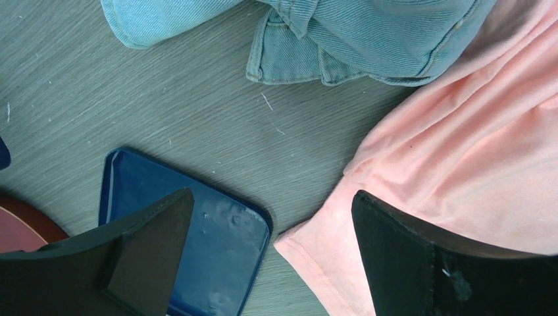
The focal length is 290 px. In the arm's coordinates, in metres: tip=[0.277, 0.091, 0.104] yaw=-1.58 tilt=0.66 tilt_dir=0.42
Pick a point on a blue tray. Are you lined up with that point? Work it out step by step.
Blue tray: pixel (227, 240)
Where the gripper would land if lowered vertically: (306, 152)
Error right in the picture ~ -0.079 m
Error up in the picture ~ -0.099 m
Picture right, in the arm's axes = (cos(yaw), sin(yaw)) = (cos(-1.58), sin(-1.58)) = (-0.009, -1.000)
Picture up, in the arm's axes = (-sin(yaw), cos(yaw)) = (1.000, -0.009)
Move = error right * picture right + error up * picture up = -0.079 * (-0.009, -1.000) + (-0.099) * (1.000, -0.009) = (-0.098, 0.080) m
Target = tip + move = (0.277, 0.091) + (-0.098, 0.080) = (0.179, 0.171) m
Distance to move = sqrt((-0.098)**2 + 0.080**2) = 0.127 m
Lined up (within 0.02 m)? 0.127 >= 0.02, so no
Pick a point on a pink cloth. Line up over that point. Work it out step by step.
Pink cloth: pixel (456, 159)
Where the gripper would land if lowered vertically: (306, 152)
Error right in the picture ~ 0.107 m
Error up in the picture ~ 0.004 m
Picture right, in the arm's axes = (cos(yaw), sin(yaw)) = (cos(-1.58), sin(-1.58)) = (-0.009, -1.000)
Picture up, in the arm's axes = (-sin(yaw), cos(yaw)) = (1.000, -0.009)
Move = error right * picture right + error up * picture up = 0.107 * (-0.009, -1.000) + 0.004 * (1.000, -0.009) = (0.003, -0.107) m
Target = tip + move = (0.277, 0.091) + (0.003, -0.107) = (0.280, -0.016) m
Distance to move = sqrt(0.003**2 + (-0.107)**2) = 0.107 m
Lined up to begin with (within 0.02 m)? 0.107 >= 0.02, so no
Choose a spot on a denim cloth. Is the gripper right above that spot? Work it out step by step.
Denim cloth: pixel (392, 45)
Where the gripper would land if lowered vertically: (306, 152)
Error right in the picture ~ 0.054 m
Error up in the picture ~ 0.075 m
Picture right, in the arm's axes = (cos(yaw), sin(yaw)) = (cos(-1.58), sin(-1.58)) = (-0.009, -1.000)
Picture up, in the arm's axes = (-sin(yaw), cos(yaw)) = (1.000, -0.009)
Move = error right * picture right + error up * picture up = 0.054 * (-0.009, -1.000) + 0.075 * (1.000, -0.009) = (0.075, -0.055) m
Target = tip + move = (0.277, 0.091) + (0.075, -0.055) = (0.352, 0.036) m
Distance to move = sqrt(0.075**2 + (-0.055)**2) = 0.093 m
Lined up (within 0.02 m)? 0.093 >= 0.02, so no
